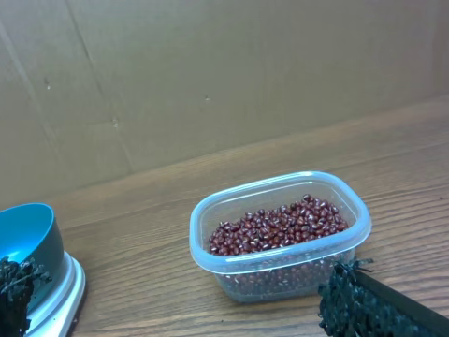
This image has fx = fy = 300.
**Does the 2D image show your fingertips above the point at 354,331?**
Yes.

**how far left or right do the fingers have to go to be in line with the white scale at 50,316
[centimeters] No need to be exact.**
Roughly 14 centimeters to the left for the white scale at 50,316.

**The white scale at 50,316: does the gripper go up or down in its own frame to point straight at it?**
For pointing at the white scale at 50,316, the required vertical shift in the tool frame is down.

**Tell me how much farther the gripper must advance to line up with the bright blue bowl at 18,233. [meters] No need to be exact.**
Something like 0.26 meters.

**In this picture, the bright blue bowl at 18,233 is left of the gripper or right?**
Left!

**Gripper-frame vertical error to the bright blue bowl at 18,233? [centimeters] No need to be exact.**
The gripper's vertical error to the bright blue bowl at 18,233, expressed in its own frame, is 18 centimeters down.

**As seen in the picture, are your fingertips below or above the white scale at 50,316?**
The fingertips appear above the white scale at 50,316 in the picture.

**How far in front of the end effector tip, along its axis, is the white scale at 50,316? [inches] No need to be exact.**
6 inches ahead.

